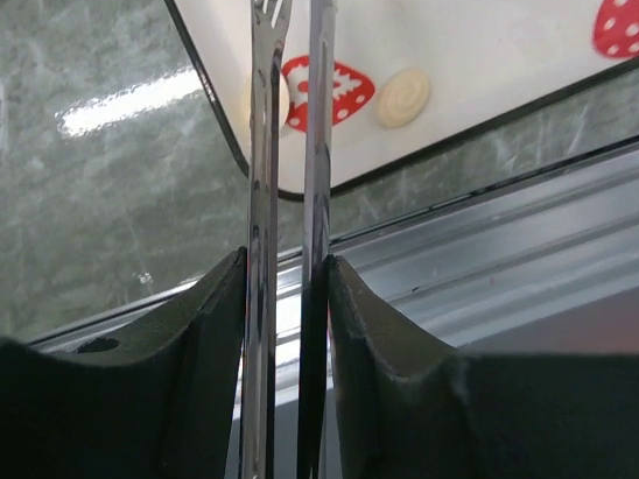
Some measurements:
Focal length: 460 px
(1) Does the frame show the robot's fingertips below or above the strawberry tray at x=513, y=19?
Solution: below
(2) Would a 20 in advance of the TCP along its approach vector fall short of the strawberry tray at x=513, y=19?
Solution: no
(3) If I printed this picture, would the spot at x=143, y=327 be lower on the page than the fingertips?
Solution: yes
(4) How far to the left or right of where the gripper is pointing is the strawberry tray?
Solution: right: 5.1 in
